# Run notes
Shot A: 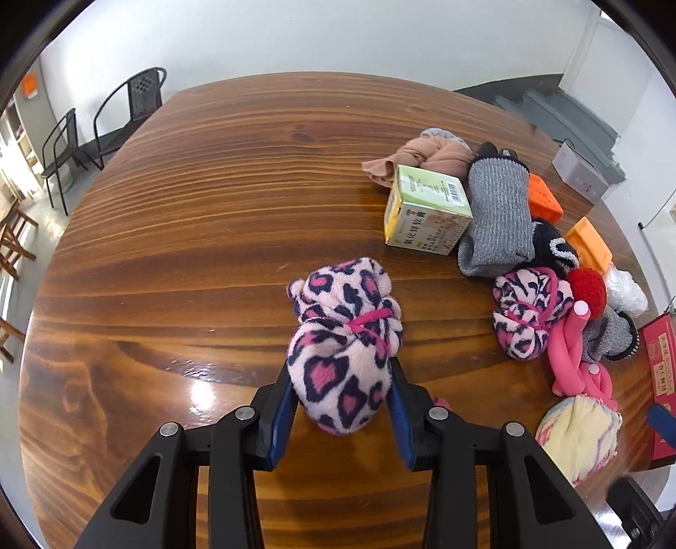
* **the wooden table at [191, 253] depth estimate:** 172 mm
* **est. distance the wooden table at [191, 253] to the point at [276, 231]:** 69 mm
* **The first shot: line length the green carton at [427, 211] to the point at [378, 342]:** 97 mm
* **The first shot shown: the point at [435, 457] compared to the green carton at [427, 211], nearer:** The point at [435, 457]
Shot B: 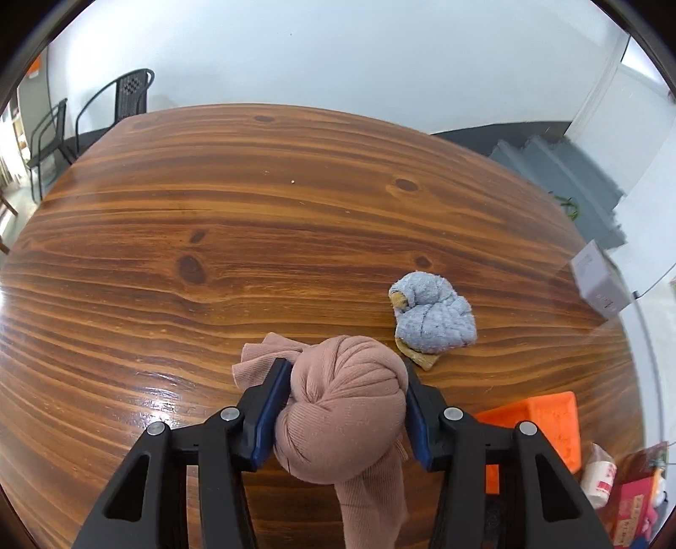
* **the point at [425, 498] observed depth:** 110 mm
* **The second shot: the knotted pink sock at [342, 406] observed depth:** 82 mm
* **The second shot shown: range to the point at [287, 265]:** 173 mm
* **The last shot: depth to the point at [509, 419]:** 106 mm
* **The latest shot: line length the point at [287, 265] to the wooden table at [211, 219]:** 78 mm
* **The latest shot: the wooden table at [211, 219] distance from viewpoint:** 180 mm
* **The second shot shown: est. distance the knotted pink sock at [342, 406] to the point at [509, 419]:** 97 mm
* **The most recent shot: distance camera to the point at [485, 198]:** 302 mm
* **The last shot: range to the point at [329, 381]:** 91 mm
